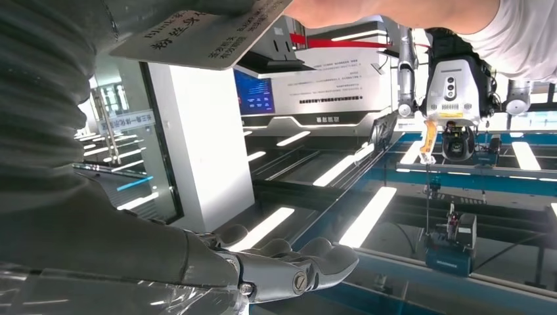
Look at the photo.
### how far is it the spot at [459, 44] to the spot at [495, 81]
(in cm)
Around 33.3 cm

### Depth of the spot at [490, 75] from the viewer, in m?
Around 1.652 m

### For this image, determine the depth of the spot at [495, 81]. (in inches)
Around 66.3 in

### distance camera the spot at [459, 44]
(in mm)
Around 1611 mm

